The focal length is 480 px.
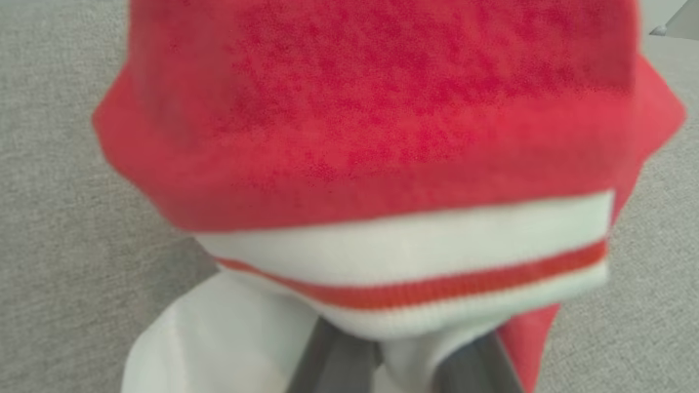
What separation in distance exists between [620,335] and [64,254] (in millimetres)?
200

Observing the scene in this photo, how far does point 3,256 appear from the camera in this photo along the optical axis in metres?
0.146

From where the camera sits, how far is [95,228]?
0.155 metres

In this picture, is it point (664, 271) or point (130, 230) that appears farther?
point (664, 271)

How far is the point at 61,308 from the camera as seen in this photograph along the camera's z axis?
0.140 metres

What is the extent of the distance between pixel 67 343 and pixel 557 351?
0.157m

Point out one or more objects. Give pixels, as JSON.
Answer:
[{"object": "held garment", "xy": [386, 30]}]

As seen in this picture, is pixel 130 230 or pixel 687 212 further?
pixel 687 212

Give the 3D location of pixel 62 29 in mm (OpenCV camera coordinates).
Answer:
(-121, -71, 209)

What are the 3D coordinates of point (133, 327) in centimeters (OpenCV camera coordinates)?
(-6.0, 3.7, 14.0)

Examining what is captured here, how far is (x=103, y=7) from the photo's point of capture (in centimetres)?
22.6

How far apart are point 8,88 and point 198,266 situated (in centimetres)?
10.4

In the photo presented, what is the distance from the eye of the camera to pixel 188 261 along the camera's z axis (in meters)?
0.154

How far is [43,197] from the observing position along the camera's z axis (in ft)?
0.519

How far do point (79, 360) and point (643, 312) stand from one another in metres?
0.208

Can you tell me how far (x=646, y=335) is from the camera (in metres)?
0.190

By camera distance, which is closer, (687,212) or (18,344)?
(18,344)

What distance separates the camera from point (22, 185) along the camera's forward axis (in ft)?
0.523
